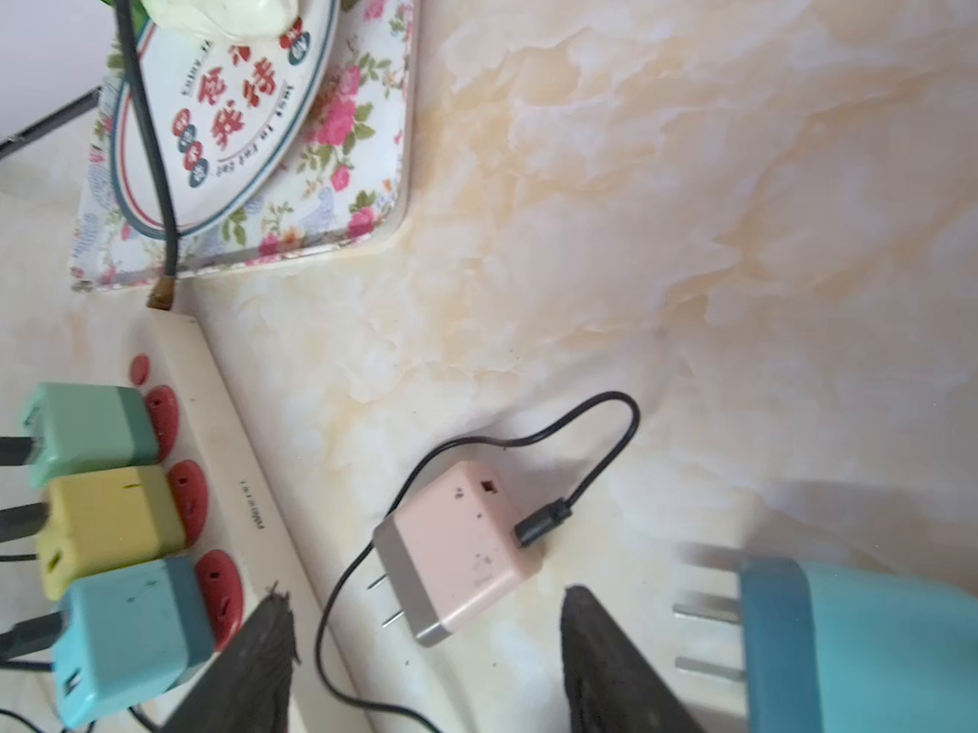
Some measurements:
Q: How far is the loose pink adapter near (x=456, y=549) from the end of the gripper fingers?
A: approximately 7 centimetres
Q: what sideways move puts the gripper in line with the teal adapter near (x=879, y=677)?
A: right: 10 centimetres
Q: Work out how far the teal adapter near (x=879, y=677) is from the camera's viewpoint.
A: approximately 11 centimetres
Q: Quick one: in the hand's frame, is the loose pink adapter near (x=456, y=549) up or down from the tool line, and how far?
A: down: 4 centimetres
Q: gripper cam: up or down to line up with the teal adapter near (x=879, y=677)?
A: down
